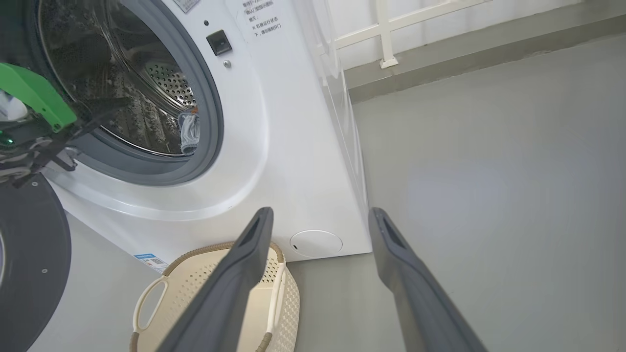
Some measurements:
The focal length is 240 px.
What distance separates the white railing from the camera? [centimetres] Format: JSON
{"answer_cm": 95.1}
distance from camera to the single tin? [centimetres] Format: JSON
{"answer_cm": null}
